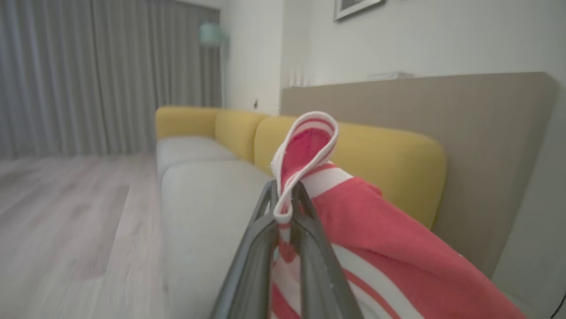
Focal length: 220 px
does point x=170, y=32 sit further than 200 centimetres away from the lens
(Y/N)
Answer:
Y
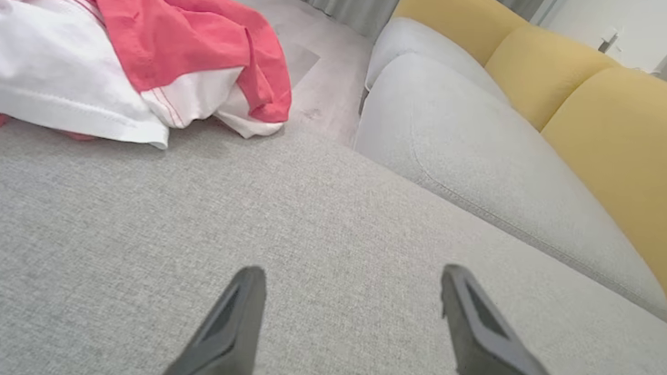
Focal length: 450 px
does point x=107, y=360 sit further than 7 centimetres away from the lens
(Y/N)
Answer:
Y
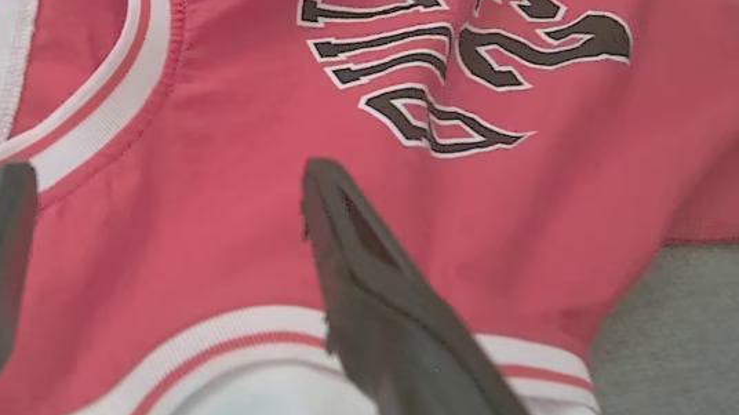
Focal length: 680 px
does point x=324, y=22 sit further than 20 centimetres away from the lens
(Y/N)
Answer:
Y
